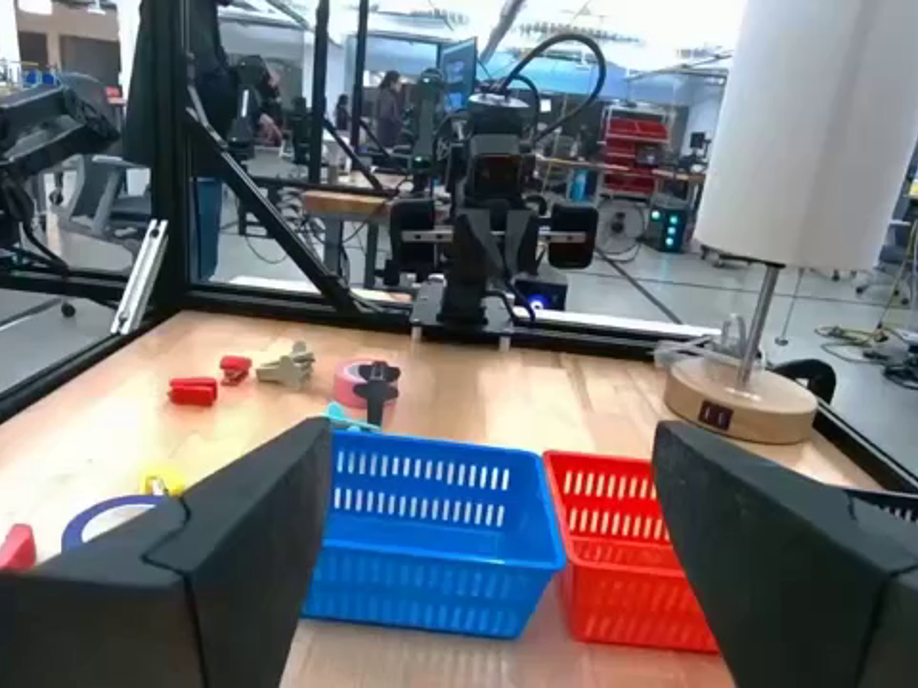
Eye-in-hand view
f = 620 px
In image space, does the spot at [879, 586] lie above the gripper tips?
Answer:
No.
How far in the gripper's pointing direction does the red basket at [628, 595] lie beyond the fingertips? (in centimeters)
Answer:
14.5 cm in the pointing direction.
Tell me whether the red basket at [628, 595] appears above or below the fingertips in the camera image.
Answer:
The red basket at [628, 595] appears below the fingertips in the camera image.
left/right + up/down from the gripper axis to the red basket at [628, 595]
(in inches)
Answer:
To center the red basket at [628, 595] on the tool axis, the gripper moves 3.2 in to the right and 6.5 in down.
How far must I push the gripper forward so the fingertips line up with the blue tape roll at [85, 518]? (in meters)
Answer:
The blue tape roll at [85, 518] is 0.184 m ahead.
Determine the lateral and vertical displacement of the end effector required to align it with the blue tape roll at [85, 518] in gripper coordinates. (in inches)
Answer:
The alignment correction needed for the blue tape roll at [85, 518] in the tool frame is 8.0 in to the left and 5.9 in down.
